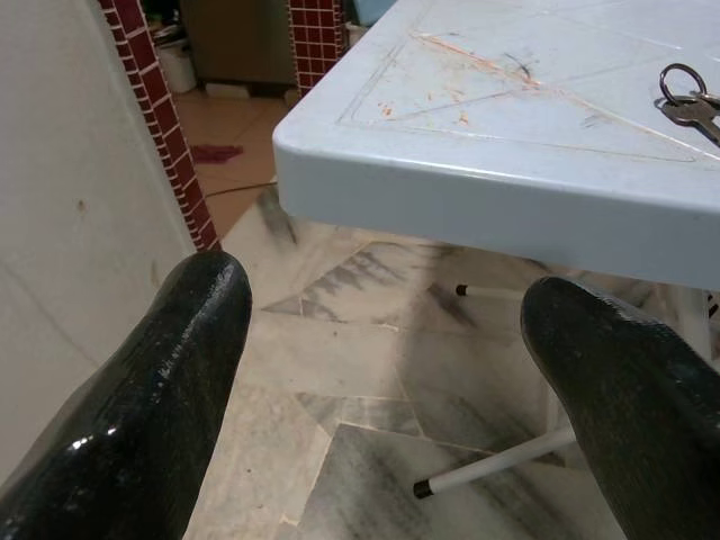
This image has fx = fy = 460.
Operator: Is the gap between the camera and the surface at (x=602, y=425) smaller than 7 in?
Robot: yes
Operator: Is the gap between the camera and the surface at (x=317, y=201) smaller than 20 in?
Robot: yes
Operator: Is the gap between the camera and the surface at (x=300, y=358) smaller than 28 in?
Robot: no
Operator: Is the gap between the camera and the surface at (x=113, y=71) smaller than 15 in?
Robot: no
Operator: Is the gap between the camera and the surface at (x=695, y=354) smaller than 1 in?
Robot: no
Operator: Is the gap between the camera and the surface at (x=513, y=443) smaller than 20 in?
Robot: no
